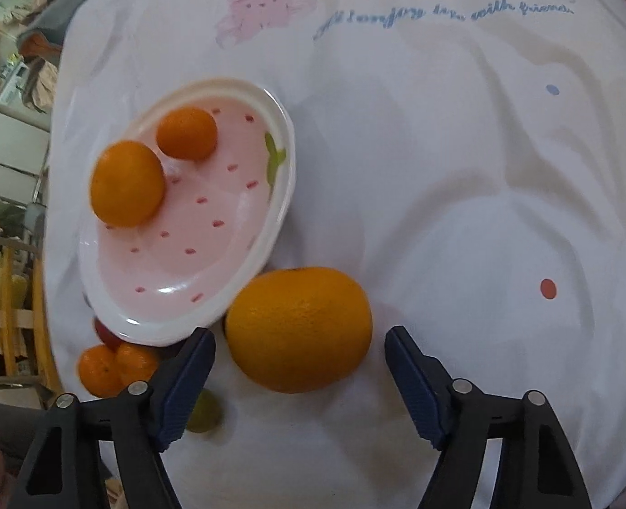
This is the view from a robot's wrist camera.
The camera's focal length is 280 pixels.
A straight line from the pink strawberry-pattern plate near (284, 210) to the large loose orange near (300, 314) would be 2.2 inches long.
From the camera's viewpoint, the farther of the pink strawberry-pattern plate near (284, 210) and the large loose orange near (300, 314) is the pink strawberry-pattern plate.
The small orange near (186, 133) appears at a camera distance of 6.2 inches.
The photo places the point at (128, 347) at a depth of 5.6 inches.
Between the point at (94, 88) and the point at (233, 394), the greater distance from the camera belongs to the point at (94, 88).
